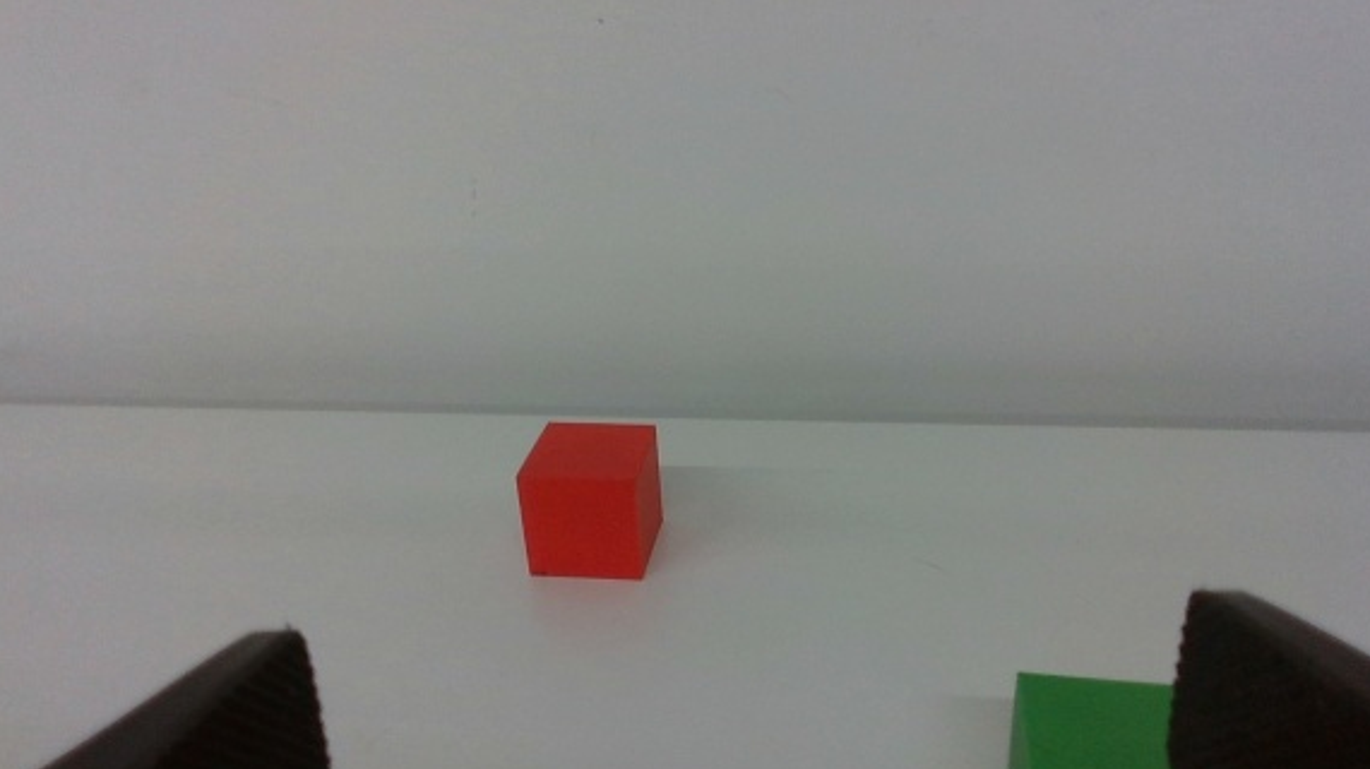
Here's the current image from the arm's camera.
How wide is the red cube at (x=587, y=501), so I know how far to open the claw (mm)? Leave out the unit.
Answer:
60
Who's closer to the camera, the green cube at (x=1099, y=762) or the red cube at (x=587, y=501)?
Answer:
green cube
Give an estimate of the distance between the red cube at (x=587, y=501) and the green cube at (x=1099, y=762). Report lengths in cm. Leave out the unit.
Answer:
22.5
